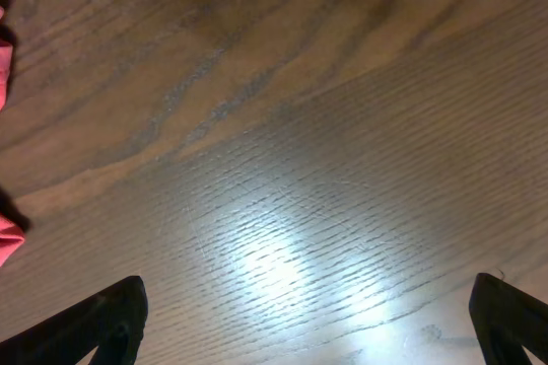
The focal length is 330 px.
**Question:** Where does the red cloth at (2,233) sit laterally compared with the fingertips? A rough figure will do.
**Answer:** left by 19 cm

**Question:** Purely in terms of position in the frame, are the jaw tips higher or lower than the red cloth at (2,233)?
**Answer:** lower

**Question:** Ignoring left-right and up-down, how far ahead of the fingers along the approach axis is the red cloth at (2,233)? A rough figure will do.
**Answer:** 10 cm

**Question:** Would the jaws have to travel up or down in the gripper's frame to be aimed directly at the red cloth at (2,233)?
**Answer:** down

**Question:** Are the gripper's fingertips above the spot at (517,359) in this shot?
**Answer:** yes

